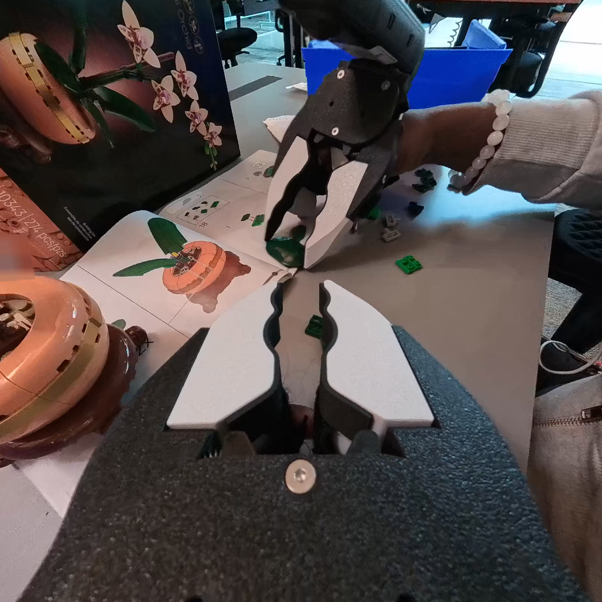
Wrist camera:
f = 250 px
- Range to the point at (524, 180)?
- Maybe 0.233 metres.
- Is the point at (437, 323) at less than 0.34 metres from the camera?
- Yes
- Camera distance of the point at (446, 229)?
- Looks like 0.258 metres.
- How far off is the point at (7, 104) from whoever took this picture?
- Estimated at 0.169 metres.
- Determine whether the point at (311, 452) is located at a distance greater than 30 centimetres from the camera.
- No
